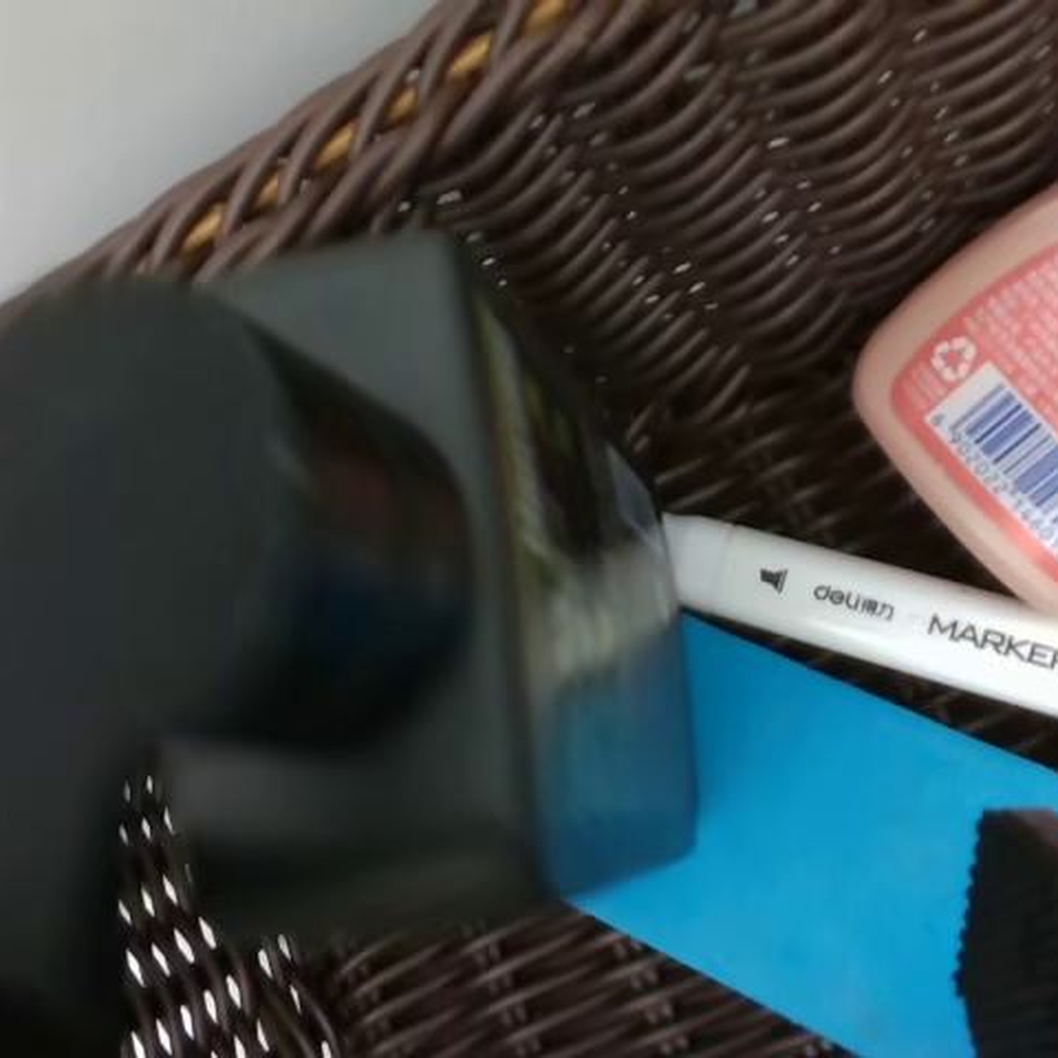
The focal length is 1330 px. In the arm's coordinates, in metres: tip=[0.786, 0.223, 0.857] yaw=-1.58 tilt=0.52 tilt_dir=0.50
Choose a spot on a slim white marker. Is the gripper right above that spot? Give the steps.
Slim white marker: pixel (931, 635)
Going straight down, the gripper lands at: (537, 864)
Offset right in the image: about 0.039 m
Offset up in the image: about 0.018 m
Image right, in the arm's axes = (cos(yaw), sin(yaw)) = (cos(-1.58), sin(-1.58)) = (-0.009, -1.000)
Image up, in the arm's axes = (-sin(yaw), cos(yaw)) = (1.000, -0.009)
Move = offset right * image right + offset up * image up = 0.039 * (-0.009, -1.000) + 0.018 * (1.000, -0.009) = (0.018, -0.039) m
Target = tip + move = (0.786, 0.223) + (0.018, -0.039) = (0.804, 0.184) m
Distance to move = sqrt(0.018^2 + (-0.039)^2) = 0.043 m
Lined up (within 0.02 m)? 0.043 >= 0.02, so no
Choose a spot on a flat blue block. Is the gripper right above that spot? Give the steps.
Flat blue block: pixel (843, 847)
Going straight down, the gripper lands at: (537, 864)
Offset right in the image: about 0.025 m
Offset up in the image: about -0.014 m
Image right, in the arm's axes = (cos(yaw), sin(yaw)) = (cos(-1.58), sin(-1.58)) = (-0.009, -1.000)
Image up, in the arm's axes = (-sin(yaw), cos(yaw)) = (1.000, -0.009)
Move = offset right * image right + offset up * image up = 0.025 * (-0.009, -1.000) + (-0.014) * (1.000, -0.009) = (-0.014, -0.025) m
Target = tip + move = (0.786, 0.223) + (-0.014, -0.025) = (0.772, 0.198) m
Distance to move = sqrt((-0.014)^2 + (-0.025)^2) = 0.029 m
Lined up (within 0.02 m)? 0.029 >= 0.02, so no
